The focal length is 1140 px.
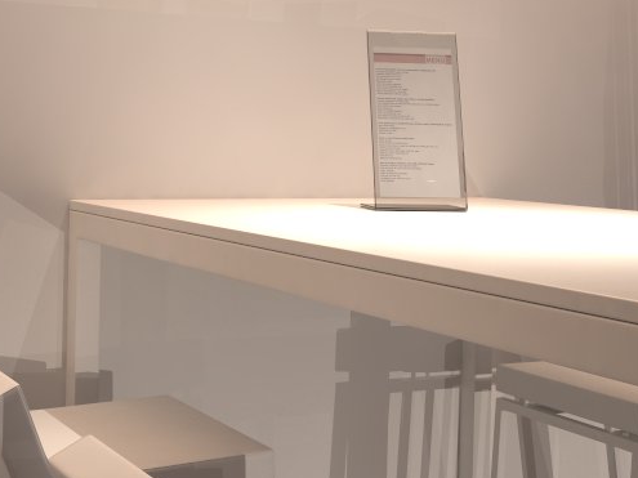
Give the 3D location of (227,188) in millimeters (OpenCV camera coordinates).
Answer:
(-187, -103, 2330)

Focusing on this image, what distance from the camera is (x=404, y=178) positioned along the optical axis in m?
2.08

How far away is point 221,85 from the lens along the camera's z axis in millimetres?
2301

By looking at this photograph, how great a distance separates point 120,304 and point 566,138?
1.19 metres

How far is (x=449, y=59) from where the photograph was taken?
7.02ft

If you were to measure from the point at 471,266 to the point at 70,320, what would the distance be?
46.1 inches

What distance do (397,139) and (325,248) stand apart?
760 millimetres

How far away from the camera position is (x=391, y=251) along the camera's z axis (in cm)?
131

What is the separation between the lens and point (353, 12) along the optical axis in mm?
2450

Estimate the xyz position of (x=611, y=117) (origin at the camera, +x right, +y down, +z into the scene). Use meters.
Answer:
(0.72, -0.30, 2.86)

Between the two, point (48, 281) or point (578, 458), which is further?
point (578, 458)

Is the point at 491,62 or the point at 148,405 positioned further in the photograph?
the point at 491,62

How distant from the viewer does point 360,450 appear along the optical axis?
2.56 metres

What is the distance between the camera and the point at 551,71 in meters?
2.75

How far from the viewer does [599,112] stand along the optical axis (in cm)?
284

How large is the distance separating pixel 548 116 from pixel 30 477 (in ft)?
5.42

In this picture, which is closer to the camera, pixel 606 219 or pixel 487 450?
pixel 606 219

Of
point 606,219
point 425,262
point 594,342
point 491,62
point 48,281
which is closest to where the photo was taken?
point 594,342

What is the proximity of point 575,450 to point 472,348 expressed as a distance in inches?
18.0

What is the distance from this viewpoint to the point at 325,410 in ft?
8.20

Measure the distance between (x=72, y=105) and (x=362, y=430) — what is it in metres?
0.97

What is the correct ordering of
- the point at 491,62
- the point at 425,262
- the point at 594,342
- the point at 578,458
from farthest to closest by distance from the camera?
the point at 578,458, the point at 491,62, the point at 425,262, the point at 594,342

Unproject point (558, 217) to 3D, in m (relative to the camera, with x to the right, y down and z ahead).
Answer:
(0.42, -0.04, 2.02)
